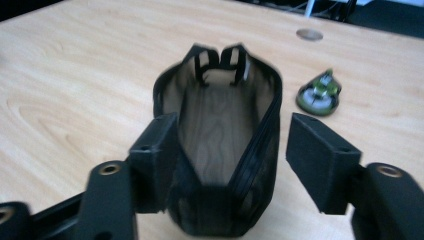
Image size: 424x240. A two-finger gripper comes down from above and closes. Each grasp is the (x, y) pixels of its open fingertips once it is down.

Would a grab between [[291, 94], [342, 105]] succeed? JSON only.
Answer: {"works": true}

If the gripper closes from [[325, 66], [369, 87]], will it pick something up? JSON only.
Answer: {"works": false, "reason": "misses"}

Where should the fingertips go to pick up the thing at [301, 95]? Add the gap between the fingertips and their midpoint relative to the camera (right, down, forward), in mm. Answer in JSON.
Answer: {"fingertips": [[302, 81], [347, 106]], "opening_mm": 66, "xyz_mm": [150, -35, 289]}

